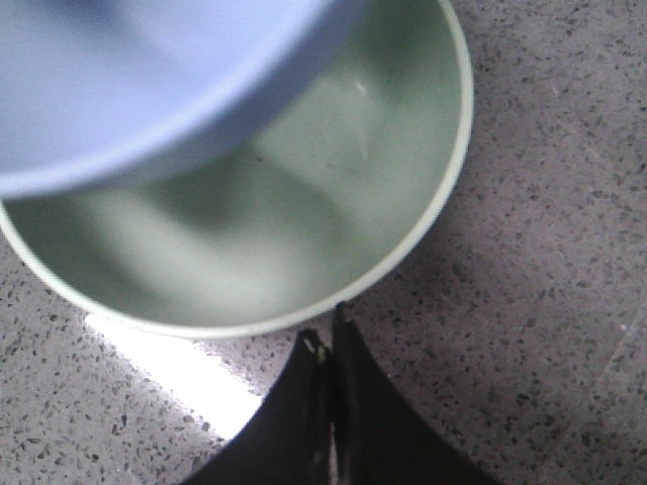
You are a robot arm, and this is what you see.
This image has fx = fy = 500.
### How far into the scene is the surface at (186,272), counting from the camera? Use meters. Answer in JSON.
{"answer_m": 0.169}

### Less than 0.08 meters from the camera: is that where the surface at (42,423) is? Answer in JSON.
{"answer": false}

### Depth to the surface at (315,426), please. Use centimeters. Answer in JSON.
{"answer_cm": 7.7}

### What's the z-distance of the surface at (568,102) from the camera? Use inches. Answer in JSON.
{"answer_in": 7.6}

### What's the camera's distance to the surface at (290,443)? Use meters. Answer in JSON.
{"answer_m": 0.071}

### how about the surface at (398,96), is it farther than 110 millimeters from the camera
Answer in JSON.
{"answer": true}

